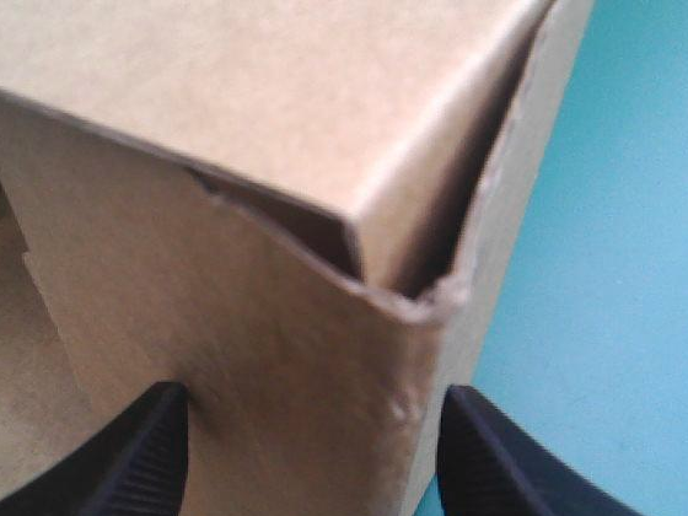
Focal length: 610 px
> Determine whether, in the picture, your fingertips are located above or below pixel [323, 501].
above
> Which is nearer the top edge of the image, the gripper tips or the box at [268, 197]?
the box at [268, 197]
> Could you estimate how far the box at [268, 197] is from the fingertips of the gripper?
6.3 centimeters
